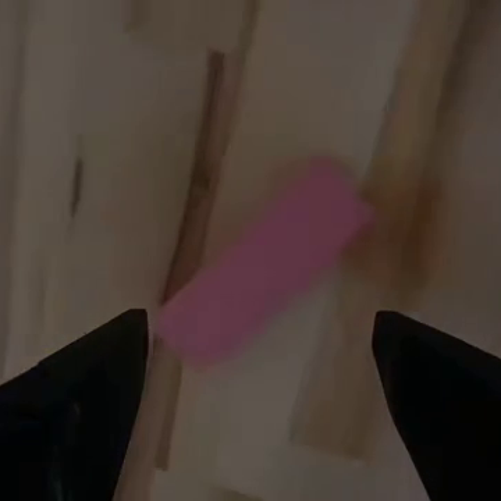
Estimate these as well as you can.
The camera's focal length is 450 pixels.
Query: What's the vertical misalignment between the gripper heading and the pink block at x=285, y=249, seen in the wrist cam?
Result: 0.2 inches up
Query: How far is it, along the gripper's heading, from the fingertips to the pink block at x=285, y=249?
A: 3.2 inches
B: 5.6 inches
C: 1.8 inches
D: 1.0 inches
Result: C
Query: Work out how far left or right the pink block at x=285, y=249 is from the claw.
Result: 0.4 inches to the right
